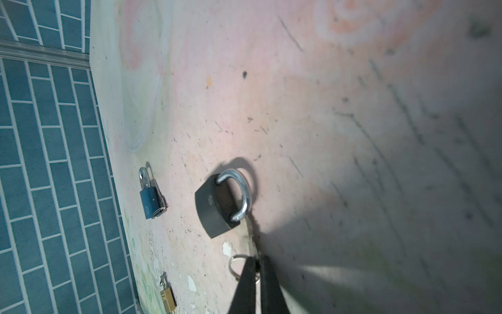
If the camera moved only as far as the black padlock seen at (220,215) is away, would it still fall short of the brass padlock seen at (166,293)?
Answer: yes
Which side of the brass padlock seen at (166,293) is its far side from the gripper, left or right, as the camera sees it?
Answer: left
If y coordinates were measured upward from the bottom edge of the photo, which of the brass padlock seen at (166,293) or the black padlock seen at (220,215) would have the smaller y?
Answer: the brass padlock
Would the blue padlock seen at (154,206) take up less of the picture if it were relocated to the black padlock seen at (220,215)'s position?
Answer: no
